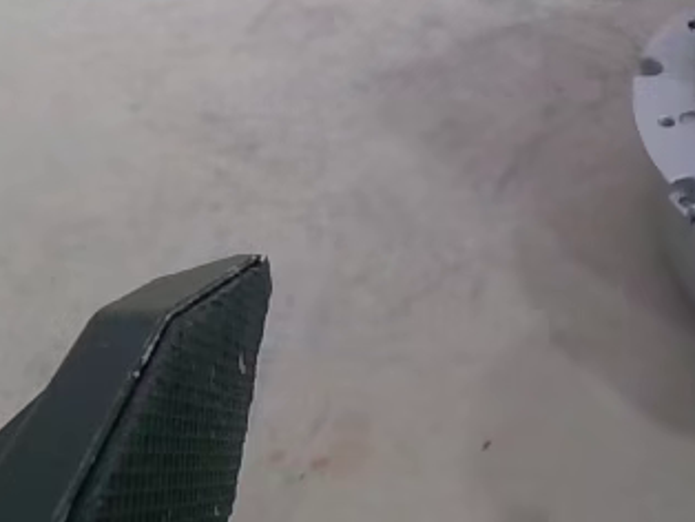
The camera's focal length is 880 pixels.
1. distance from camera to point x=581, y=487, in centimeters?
13.9
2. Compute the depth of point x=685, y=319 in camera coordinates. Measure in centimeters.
15.7
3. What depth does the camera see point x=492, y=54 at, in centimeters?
21.0
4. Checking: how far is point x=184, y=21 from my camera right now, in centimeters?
22.5
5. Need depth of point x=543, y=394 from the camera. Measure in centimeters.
15.0
